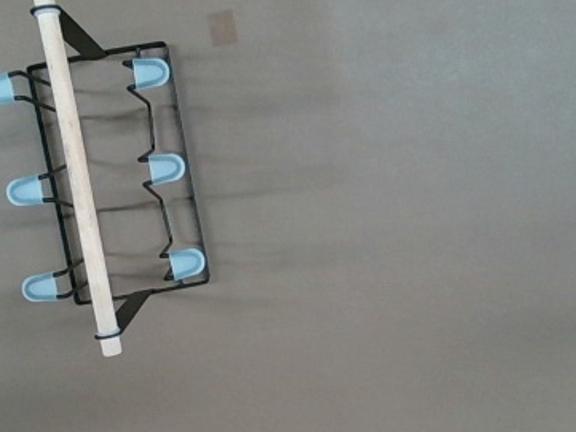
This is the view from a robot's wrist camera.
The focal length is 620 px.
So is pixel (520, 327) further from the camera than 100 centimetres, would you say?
no
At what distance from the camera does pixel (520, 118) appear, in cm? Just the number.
61.0
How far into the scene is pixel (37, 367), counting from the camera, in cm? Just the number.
58.5
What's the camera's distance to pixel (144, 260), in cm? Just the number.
58.6
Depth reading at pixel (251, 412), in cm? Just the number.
61.0
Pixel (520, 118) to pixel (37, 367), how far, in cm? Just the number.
52.5
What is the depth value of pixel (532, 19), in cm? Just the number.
60.3
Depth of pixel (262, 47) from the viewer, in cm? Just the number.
58.1
